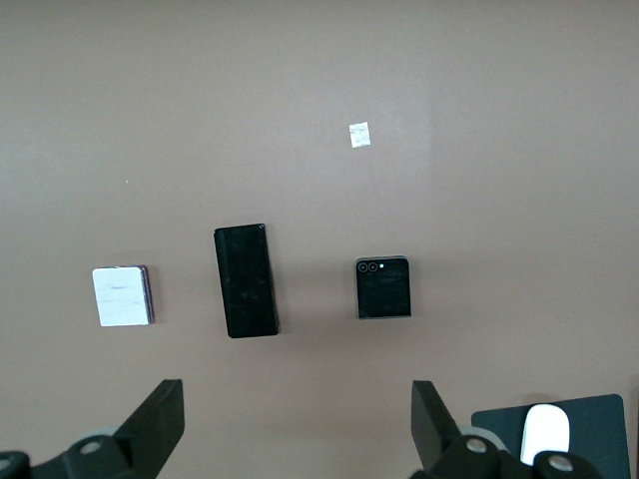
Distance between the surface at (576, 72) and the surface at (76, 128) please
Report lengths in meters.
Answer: About 0.655 m, straight-line.
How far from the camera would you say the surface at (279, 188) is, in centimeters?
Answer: It's 52.1 cm away.
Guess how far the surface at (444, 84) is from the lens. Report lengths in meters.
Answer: That's 0.485 m.
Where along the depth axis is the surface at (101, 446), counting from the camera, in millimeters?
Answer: About 107 mm.
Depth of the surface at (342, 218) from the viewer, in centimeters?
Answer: Estimated at 52.2 cm.
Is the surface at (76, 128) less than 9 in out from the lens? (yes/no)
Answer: No
